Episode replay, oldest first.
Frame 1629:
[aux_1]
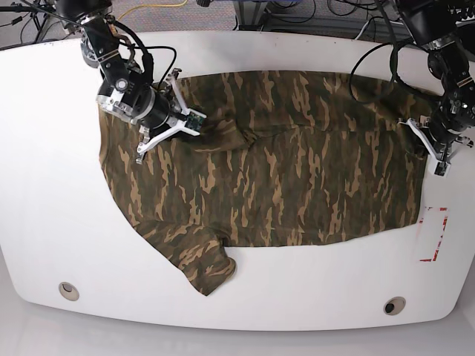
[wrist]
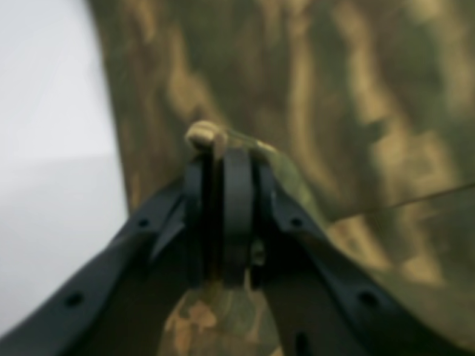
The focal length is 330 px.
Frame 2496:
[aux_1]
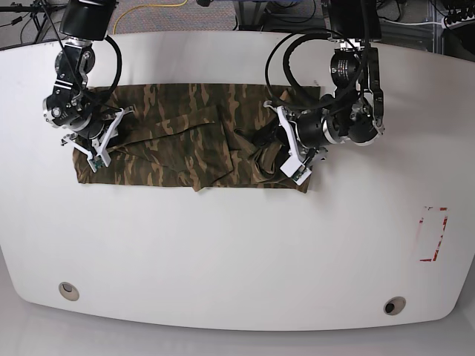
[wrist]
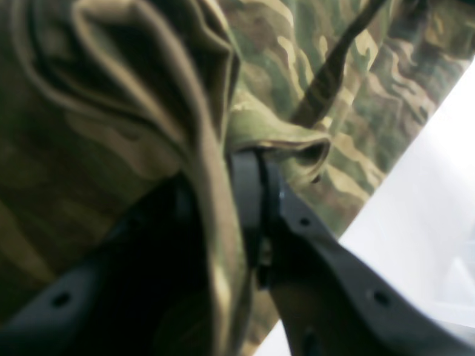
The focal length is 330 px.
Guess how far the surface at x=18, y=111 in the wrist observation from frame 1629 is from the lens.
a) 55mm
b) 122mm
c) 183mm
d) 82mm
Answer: c
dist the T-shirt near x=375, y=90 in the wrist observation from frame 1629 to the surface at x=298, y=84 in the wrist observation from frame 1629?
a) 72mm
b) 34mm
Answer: b
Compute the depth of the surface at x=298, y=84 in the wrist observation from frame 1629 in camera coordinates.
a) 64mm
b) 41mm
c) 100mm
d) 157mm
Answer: d
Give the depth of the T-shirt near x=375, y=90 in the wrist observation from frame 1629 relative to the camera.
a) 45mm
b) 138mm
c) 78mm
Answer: b
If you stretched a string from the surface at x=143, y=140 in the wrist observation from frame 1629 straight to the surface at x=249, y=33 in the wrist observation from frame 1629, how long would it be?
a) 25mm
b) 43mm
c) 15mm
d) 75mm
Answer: d
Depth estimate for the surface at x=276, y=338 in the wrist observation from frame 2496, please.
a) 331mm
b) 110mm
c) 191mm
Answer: c
